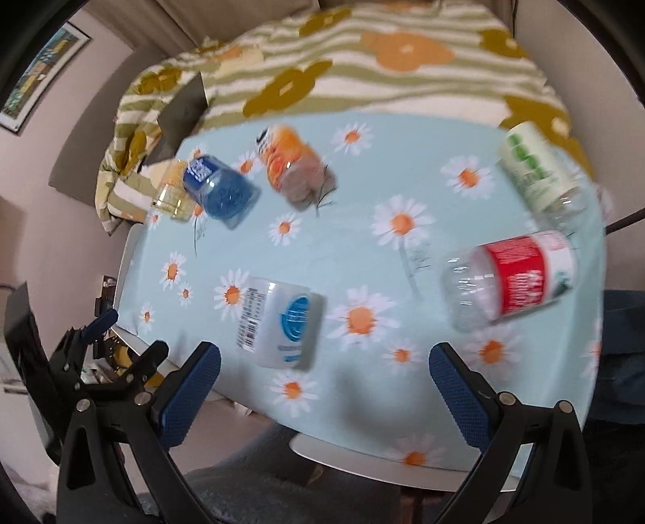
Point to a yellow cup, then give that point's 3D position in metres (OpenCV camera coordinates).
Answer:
[173,194], at (-0.218, -0.117, 0.301)

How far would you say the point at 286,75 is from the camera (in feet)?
2.004

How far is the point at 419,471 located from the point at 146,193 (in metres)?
1.115

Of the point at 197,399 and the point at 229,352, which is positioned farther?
the point at 229,352

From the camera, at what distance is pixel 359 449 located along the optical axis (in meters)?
0.202

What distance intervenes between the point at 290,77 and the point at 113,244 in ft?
4.101

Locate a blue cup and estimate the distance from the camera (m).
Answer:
[220, 192], 0.261 m

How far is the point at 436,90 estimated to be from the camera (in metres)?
0.381

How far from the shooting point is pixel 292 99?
1.794 ft

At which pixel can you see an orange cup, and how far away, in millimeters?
(290, 165), 222 millimeters

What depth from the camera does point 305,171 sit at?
0.756 feet

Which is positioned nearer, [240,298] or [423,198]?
[423,198]

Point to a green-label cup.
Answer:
(536, 169)

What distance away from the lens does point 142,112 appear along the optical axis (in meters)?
0.740

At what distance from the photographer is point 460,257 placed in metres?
0.174

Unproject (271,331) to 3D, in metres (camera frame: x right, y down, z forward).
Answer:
(-0.043, 0.047, 0.196)

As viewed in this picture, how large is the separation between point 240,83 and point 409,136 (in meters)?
0.816

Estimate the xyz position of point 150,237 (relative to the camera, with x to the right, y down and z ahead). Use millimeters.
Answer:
(-313, -68, 367)

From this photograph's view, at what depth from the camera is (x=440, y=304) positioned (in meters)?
0.211

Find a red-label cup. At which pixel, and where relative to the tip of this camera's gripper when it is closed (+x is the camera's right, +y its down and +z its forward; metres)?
[512,278], offset (0.136, -0.033, 0.012)

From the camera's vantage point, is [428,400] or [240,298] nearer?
[428,400]

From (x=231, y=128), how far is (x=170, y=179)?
142 mm
